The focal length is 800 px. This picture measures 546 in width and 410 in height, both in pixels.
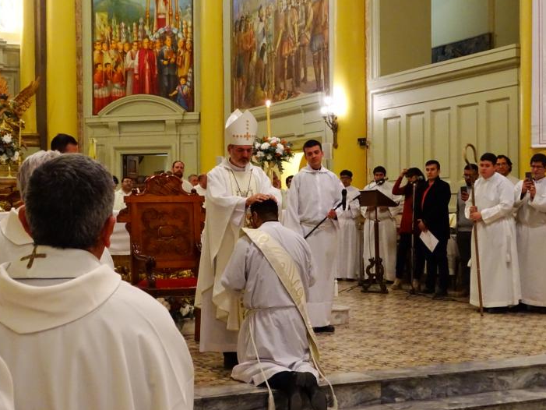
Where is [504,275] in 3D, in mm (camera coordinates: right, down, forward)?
(2466, 751, 8536)

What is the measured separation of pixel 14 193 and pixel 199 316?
3.31 m

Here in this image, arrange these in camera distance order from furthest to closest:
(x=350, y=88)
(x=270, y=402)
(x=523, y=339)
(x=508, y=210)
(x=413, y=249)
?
1. (x=350, y=88)
2. (x=413, y=249)
3. (x=508, y=210)
4. (x=523, y=339)
5. (x=270, y=402)

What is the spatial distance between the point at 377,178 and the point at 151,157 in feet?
33.0

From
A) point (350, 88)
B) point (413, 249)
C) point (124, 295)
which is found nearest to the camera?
point (124, 295)

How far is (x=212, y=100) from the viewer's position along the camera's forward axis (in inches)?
673

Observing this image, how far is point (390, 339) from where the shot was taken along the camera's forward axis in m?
6.81

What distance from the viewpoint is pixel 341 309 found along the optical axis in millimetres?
7757

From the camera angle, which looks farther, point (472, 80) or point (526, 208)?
point (472, 80)

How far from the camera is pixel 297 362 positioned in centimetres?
507

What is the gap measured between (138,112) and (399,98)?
710cm

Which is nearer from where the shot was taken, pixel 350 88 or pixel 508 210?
pixel 508 210

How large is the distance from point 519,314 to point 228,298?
409cm

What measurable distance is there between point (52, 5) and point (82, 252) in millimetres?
15861

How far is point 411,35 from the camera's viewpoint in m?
13.2

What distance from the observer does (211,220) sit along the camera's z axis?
5924mm

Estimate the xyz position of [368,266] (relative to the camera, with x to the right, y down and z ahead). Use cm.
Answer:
(129, 83, 1074)

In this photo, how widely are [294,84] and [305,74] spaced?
21.4 inches

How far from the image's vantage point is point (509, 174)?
9.61 m

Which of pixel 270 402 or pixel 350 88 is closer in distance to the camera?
pixel 270 402

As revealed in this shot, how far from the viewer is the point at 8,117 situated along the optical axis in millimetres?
10440

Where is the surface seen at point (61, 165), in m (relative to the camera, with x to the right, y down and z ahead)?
(-0.47, -0.09, 1.78)

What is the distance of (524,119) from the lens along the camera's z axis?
913cm
